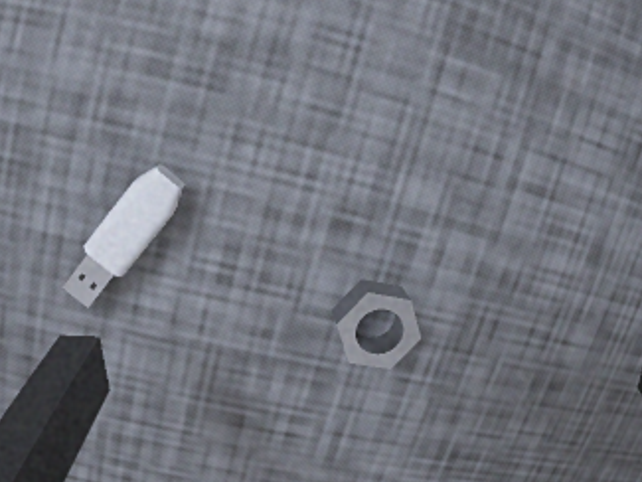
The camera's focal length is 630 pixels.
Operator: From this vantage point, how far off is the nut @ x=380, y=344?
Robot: 16.1 cm
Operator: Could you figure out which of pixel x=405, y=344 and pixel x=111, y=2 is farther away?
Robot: Pixel x=405, y=344
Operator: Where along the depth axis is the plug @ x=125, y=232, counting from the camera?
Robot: 13.9 cm
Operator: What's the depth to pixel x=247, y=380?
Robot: 16.6 cm
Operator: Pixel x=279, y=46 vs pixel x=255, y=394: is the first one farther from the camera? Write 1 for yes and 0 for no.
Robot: 0
